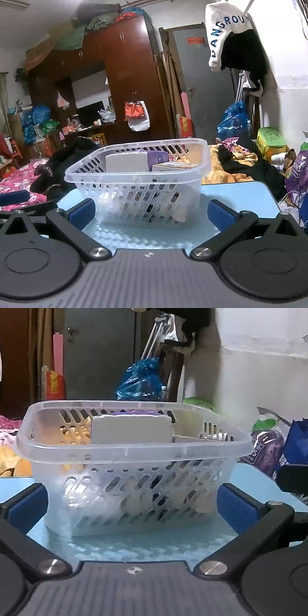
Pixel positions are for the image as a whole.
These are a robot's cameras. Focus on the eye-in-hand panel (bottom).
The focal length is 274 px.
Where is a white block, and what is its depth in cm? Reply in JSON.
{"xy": [132, 428], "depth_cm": 32.2}
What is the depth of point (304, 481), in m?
0.14
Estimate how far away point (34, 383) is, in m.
2.43
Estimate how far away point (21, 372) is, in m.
2.25
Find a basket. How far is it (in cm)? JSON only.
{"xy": [132, 448], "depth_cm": 26.6}
